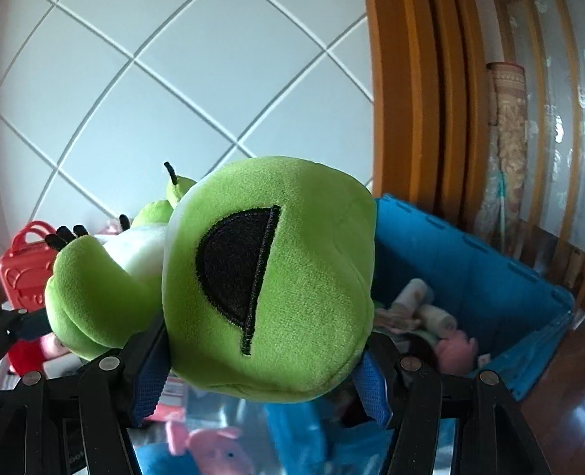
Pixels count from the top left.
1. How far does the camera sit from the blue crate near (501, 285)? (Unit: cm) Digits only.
39.1
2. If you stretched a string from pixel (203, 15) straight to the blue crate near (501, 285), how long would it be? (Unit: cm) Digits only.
99.7
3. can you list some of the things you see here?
green plush, blue bin, red bag, pink toys, gripper fingers
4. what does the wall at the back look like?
white with a diamond pattern
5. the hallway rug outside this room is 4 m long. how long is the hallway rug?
4 m
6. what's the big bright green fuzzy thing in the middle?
a plush toy
